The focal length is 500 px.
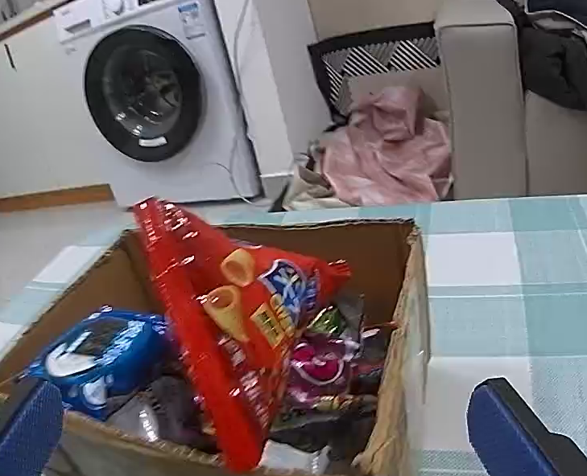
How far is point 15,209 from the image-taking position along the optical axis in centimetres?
266.7

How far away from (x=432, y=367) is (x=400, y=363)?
0.521ft

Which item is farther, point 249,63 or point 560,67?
point 249,63

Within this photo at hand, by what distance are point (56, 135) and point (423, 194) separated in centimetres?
178.6

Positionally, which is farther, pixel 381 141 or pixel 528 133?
pixel 381 141

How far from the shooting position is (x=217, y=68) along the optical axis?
165.8cm

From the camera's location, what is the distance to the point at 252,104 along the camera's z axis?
173.2 centimetres

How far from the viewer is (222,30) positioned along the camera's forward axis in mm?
1603

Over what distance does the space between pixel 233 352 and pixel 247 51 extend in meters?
1.616

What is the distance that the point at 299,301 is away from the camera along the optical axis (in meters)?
0.193

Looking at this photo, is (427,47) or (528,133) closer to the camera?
(528,133)

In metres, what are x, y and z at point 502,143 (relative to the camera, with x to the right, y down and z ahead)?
(0.578, -0.262, 1.267)

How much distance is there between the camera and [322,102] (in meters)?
2.394

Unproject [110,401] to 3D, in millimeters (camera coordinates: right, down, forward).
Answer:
(-85, 77, 211)

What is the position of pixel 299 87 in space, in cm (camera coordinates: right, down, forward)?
(2.8, -62.9, 200.0)

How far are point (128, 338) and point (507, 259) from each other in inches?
12.91

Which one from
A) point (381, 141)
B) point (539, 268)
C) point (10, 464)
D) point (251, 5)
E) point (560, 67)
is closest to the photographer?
point (10, 464)

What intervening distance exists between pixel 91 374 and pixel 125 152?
192.6 cm

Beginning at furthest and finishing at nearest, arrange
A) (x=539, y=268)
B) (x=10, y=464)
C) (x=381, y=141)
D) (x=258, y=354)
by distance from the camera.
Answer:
(x=381, y=141) > (x=539, y=268) > (x=258, y=354) > (x=10, y=464)

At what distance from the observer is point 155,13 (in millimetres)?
1595

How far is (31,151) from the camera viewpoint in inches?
92.78

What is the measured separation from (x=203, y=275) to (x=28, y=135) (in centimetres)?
258.7

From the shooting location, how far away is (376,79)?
2307 millimetres
